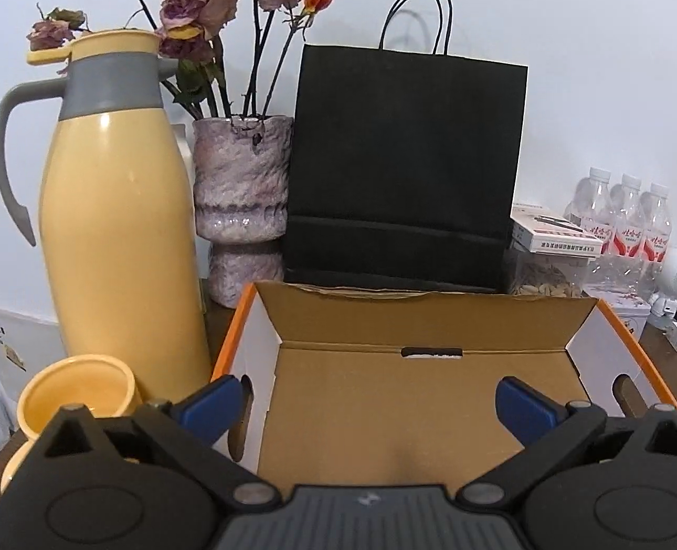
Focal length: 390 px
In this image, the depth of pixel (82, 30) is roughly three hundred thirty-six millimetres.
The estimated depth of pixel (588, 409) from the camera is eighty-two millimetres.
Pixel (424, 381) is at a depth of three hundred twenty-three millimetres.
